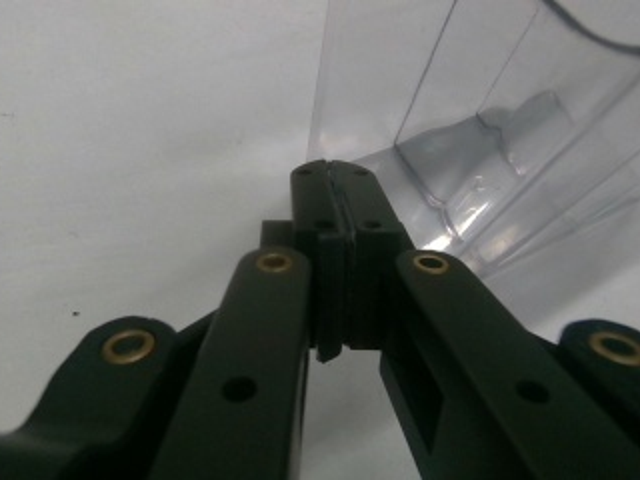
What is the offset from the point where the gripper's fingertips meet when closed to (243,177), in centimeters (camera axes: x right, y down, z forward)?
(-2.7, -1.8, 4.6)

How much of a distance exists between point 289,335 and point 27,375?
9.3cm

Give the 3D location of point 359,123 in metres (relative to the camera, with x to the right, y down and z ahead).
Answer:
(0.015, -0.047, 0.176)

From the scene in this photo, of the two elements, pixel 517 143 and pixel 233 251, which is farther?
pixel 517 143

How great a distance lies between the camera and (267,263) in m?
0.084

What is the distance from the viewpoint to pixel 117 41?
6.99 inches

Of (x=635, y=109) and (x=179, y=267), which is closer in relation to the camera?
(x=179, y=267)

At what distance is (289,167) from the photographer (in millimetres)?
159

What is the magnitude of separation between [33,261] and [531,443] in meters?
0.138

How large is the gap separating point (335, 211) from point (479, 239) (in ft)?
0.250

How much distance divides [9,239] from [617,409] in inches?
6.15

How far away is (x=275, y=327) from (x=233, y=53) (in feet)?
0.501

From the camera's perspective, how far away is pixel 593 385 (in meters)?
0.062

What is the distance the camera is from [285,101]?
17.4 centimetres

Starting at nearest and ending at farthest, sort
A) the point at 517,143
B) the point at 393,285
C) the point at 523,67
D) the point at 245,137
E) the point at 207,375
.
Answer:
the point at 207,375
the point at 393,285
the point at 245,137
the point at 517,143
the point at 523,67

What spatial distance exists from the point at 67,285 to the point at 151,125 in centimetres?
6.7

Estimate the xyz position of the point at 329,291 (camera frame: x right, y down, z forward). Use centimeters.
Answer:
(0.2, 1.0, 8.9)

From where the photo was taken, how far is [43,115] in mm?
155

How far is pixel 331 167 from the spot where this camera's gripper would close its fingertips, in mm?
28

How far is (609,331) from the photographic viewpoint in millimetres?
70

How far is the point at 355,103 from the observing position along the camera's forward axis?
0.181 metres

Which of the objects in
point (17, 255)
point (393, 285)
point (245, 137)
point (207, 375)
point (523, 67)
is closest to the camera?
point (207, 375)

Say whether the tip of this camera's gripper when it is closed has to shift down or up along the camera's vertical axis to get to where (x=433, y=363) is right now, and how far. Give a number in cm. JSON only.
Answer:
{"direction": "down", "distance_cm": 2.4}

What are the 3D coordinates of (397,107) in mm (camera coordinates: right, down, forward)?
(32, -56, 183)

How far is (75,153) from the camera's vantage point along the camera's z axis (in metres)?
0.149

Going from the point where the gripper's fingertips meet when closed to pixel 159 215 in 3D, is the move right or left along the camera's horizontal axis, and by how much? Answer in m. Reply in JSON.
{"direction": "left", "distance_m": 0.053}
